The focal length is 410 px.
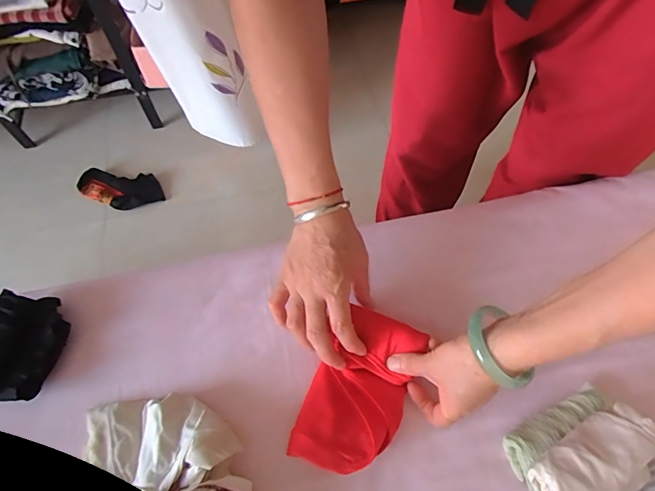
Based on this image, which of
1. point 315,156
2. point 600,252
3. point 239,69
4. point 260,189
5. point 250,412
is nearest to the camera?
point 315,156

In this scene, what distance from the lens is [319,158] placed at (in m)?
0.365

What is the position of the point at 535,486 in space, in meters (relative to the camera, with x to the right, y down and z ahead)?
(0.180, 0.208, 0.350)

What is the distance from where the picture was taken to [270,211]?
1.092 metres

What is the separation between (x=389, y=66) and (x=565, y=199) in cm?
89.5

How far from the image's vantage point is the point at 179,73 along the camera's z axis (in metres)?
0.867

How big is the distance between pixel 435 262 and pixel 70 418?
0.412 metres

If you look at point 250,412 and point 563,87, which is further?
point 563,87

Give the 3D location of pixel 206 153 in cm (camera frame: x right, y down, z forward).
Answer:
(-33.1, -25.2, 112.2)

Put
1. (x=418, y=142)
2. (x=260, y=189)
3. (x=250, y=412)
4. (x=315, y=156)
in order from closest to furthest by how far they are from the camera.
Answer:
1. (x=315, y=156)
2. (x=250, y=412)
3. (x=418, y=142)
4. (x=260, y=189)

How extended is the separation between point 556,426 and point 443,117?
400mm

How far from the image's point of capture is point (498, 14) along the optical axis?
44.1 centimetres

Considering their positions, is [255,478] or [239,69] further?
[239,69]

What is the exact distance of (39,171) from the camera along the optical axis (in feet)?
3.826

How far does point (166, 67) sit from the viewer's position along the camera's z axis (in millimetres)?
860

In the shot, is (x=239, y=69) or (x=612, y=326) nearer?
(x=612, y=326)

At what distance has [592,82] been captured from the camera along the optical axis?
17.74 inches

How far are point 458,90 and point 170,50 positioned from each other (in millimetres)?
587

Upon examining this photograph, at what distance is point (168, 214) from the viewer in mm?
1060

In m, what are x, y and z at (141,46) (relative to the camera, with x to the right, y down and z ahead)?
(-0.445, -0.476, 0.984)

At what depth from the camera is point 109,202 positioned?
1043 mm

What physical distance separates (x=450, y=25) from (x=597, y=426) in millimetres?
454

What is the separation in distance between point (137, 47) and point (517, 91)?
2.838ft
